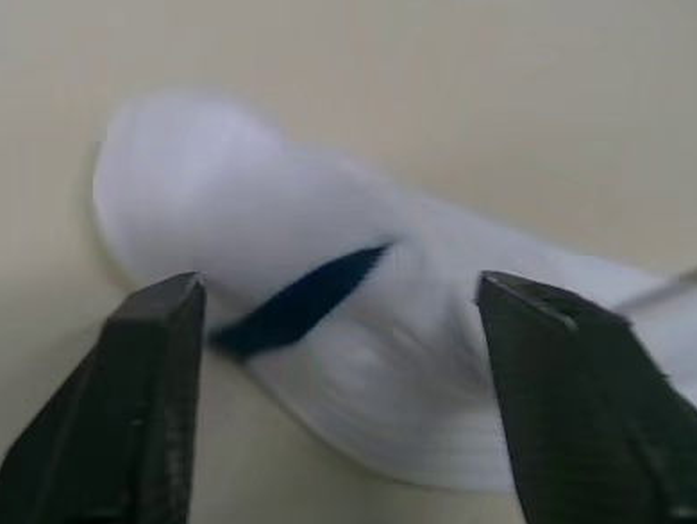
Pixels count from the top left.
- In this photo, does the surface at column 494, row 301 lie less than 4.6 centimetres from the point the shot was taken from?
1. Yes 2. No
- 2
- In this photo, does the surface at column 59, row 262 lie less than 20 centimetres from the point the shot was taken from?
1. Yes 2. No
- 1
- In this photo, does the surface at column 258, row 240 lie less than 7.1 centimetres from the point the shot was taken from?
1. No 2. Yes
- 1
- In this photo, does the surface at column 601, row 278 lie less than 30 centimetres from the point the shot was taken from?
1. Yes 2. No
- 1
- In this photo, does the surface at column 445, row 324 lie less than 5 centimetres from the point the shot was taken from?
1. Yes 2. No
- 2
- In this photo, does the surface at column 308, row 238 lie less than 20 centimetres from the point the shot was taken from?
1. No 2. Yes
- 2
